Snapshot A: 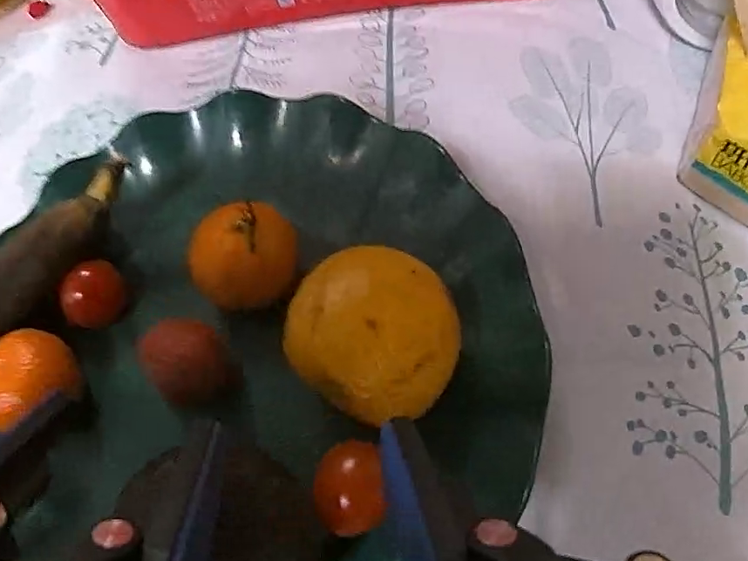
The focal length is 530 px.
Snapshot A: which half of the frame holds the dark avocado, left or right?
Left

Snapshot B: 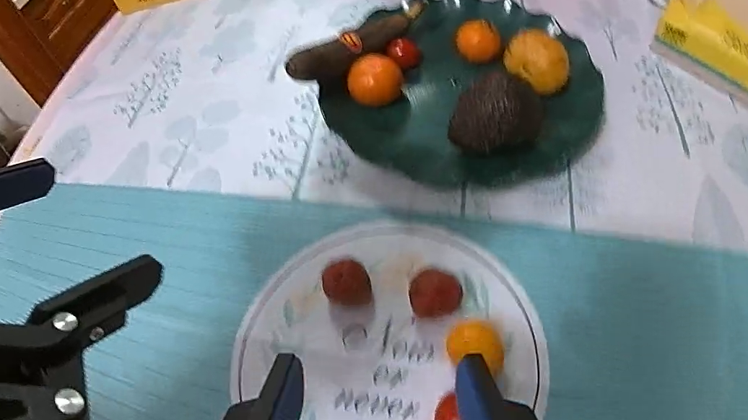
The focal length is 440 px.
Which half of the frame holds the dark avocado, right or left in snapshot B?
Right

